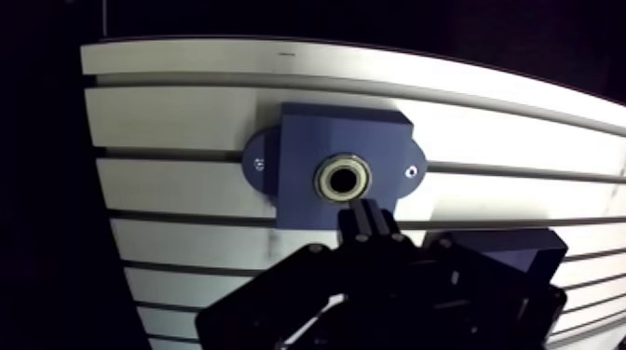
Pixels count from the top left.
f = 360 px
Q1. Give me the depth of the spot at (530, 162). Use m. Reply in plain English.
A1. The depth at the spot at (530, 162) is 0.239 metres.

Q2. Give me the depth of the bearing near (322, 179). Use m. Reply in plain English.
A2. The depth at the bearing near (322, 179) is 0.205 metres.

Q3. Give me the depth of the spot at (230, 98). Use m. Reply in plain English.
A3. The depth at the spot at (230, 98) is 0.207 metres.

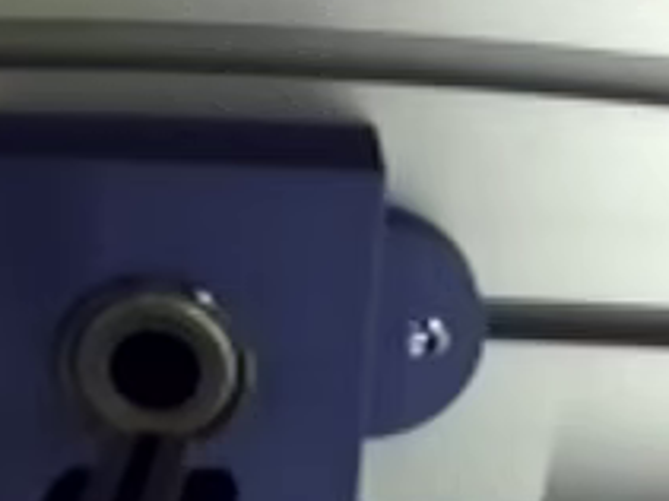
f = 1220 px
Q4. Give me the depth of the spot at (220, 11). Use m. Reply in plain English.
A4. The depth at the spot at (220, 11) is 0.209 metres.

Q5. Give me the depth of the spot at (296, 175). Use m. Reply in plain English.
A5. The depth at the spot at (296, 175) is 0.197 metres.

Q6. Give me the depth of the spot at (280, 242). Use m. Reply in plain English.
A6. The depth at the spot at (280, 242) is 0.201 metres.

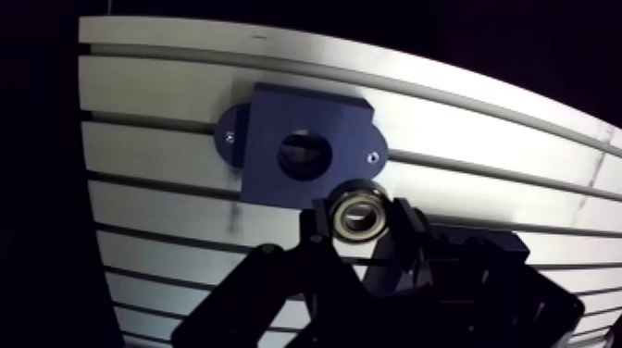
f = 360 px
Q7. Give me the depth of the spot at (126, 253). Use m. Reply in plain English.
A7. The depth at the spot at (126, 253) is 0.285 metres.

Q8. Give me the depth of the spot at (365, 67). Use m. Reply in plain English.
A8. The depth at the spot at (365, 67) is 0.222 metres.

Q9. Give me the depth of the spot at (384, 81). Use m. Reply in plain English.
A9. The depth at the spot at (384, 81) is 0.233 metres.

